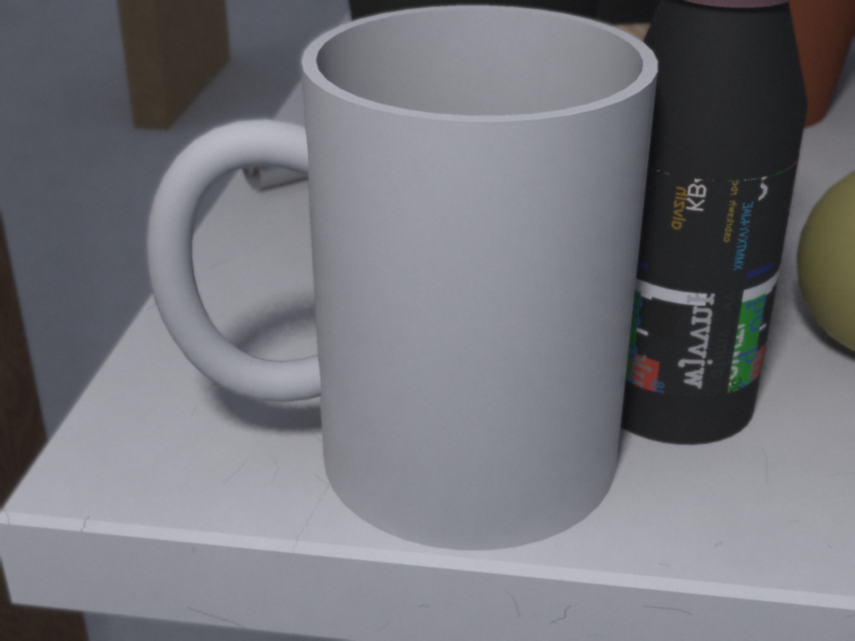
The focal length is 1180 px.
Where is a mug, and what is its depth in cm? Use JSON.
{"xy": [447, 264], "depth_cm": 23.0}
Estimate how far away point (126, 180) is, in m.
2.44
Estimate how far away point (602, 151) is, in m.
0.23
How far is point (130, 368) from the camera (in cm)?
33.2
